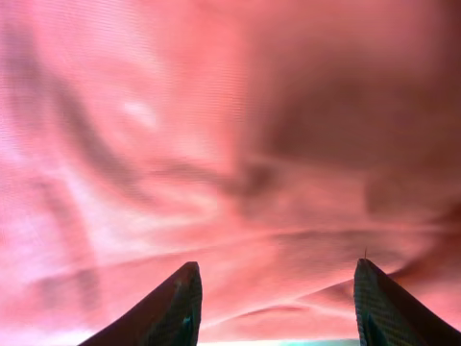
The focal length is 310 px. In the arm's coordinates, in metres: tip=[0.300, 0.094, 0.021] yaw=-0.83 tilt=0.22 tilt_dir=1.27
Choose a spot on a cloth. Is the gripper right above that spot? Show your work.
Cloth: pixel (255, 137)
Where the gripper would land: (284, 239)
Gap right in the picture ~ -0.010 m
Gap up in the picture ~ 0.042 m
Picture right, in the arm's axes = (cos(yaw), sin(yaw)) = (cos(-0.83), sin(-0.83)) = (0.675, -0.738)
Picture up, in the arm's axes = (-sin(yaw), cos(yaw)) = (0.738, 0.675)
Move = gap right * picture right + gap up * picture up = -0.010 * (0.675, -0.738) + 0.042 * (0.738, 0.675) = (0.024, 0.036) m
Target = tip + move = (0.300, 0.094) + (0.024, 0.036) = (0.324, 0.130) m
Length of the move = sqrt(0.024**2 + 0.036**2) = 0.043 m
Lined up (within 0.02 m)? 0.043 >= 0.02, so no
